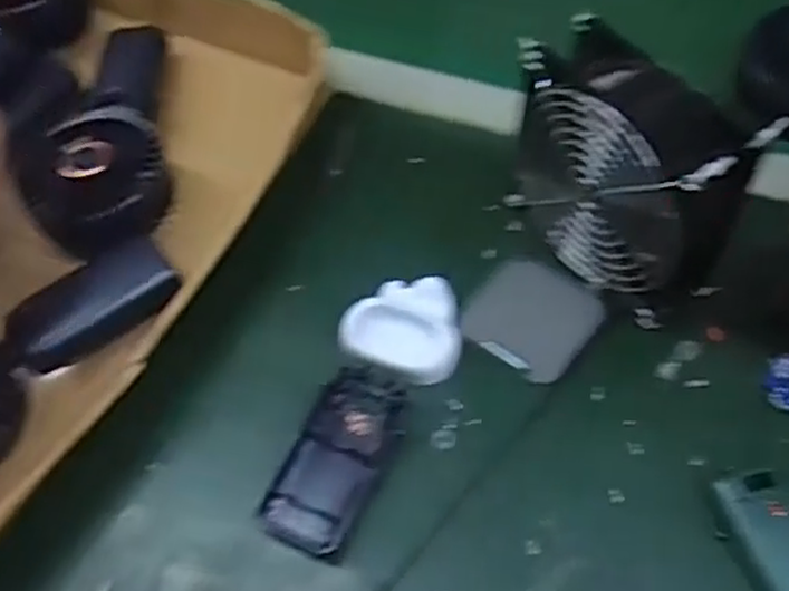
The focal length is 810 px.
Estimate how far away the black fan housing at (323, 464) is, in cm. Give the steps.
Endpoints: (381, 372), (288, 546)
Physical span: about 10.0 cm
Apparent span = sqrt((381 - 288)^2 + (546 - 372)^2) = 197 px
Depth = focal length * physical span / apparent span = 810 * 10.0 / 197 = 41.1 cm
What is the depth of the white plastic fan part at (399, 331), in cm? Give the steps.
Endpoints: (337, 335), (461, 335)
Physical span: about 6.9 cm
Apparent span = 461 - 337 = 124 px
Depth = focal length * physical span / apparent span = 810 * 6.9 / 124 = 45.1 cm
